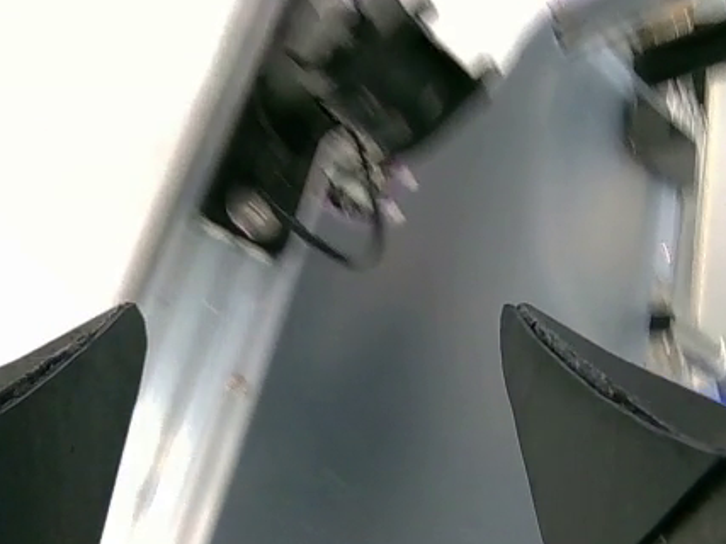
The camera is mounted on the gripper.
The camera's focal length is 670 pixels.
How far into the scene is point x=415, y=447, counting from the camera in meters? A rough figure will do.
0.49
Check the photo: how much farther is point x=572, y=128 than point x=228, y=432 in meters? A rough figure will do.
0.26
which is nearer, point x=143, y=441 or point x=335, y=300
point x=143, y=441
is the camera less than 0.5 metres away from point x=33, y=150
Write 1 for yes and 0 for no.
1
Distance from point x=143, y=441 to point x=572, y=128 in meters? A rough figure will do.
0.50
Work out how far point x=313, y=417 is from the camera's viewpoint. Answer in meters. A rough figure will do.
0.44
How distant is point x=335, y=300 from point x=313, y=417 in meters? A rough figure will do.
0.08
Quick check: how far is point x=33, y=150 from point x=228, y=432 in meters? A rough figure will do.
0.19
